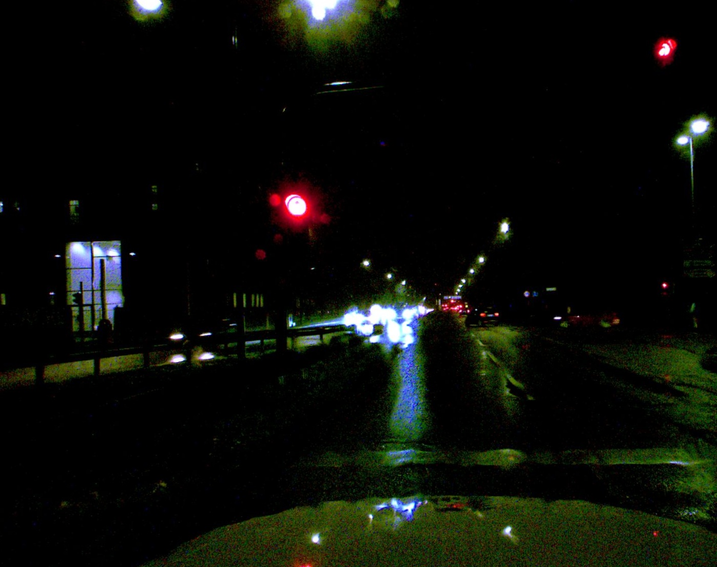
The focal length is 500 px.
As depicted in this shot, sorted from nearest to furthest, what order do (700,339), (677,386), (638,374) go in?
(677,386) < (638,374) < (700,339)

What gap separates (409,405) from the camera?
801 centimetres

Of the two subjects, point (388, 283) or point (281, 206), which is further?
point (388, 283)

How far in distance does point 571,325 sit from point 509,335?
8778mm

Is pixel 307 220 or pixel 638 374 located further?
pixel 638 374

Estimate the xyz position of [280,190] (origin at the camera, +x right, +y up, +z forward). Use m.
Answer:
(-1.30, 1.63, 9.36)

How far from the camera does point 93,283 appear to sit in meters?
31.4

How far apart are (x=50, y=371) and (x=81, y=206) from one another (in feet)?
136

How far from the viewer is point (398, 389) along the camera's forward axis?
31.2 ft

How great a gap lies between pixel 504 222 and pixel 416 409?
5263cm

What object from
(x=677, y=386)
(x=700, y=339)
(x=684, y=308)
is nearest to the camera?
(x=677, y=386)

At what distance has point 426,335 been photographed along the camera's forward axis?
41.8 metres

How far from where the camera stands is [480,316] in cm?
3861

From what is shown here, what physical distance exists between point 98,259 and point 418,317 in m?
22.7

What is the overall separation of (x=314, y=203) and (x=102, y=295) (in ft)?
85.4

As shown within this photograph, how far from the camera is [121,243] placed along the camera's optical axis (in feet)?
154

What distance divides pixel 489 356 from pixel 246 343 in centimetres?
693

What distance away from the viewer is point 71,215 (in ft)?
157

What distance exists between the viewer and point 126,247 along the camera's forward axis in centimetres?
4696

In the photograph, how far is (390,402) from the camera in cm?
825

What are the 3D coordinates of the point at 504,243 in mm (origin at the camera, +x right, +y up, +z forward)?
(20058, 5451, 65719)

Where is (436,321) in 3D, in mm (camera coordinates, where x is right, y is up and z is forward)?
(6775, -3181, 41530)

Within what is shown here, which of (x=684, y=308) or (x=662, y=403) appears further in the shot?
(x=684, y=308)
